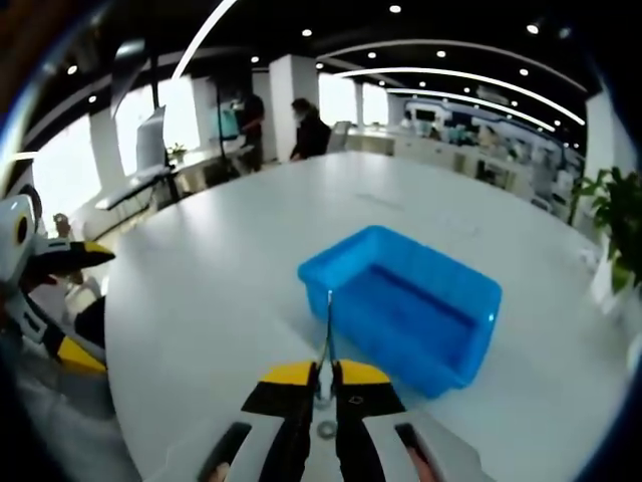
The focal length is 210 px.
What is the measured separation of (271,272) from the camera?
0.903ft

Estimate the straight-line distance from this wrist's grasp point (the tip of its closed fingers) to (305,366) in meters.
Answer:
0.04

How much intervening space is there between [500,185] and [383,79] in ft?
12.85

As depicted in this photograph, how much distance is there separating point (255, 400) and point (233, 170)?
241.5 centimetres

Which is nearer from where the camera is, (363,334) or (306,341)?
(363,334)

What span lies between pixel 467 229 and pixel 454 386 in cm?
35.2

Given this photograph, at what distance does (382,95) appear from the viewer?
468.4 centimetres

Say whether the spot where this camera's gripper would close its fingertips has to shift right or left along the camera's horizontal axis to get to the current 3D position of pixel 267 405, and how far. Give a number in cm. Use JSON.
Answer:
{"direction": "left", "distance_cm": 2.4}

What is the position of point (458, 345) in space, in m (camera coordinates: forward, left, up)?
(0.167, -0.135, -0.089)

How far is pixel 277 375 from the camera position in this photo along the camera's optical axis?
0.08m

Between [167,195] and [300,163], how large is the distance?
1.56 metres

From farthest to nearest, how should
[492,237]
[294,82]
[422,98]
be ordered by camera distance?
[422,98], [294,82], [492,237]

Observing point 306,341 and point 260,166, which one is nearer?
point 306,341

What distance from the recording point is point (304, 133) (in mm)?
1605

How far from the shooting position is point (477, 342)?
13.4 cm

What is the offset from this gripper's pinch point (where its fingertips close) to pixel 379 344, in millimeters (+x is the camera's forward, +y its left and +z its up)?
(29, -41, -9)

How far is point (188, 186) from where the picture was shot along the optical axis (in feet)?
7.81

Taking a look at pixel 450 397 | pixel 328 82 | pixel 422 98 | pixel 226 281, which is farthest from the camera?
pixel 422 98

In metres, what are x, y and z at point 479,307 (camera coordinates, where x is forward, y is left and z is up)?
(0.177, -0.167, -0.055)

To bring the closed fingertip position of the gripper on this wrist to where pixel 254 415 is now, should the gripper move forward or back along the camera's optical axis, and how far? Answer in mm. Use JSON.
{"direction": "back", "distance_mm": 74}

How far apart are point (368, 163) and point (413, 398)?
829 mm

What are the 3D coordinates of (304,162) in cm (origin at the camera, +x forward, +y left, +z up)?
(84.3, 8.1, 39.9)

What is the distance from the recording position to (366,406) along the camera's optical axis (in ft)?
0.20

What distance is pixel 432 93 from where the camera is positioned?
12.279ft

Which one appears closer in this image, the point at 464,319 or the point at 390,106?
the point at 464,319

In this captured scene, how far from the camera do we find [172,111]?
2.40 meters

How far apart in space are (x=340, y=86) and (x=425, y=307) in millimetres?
5547
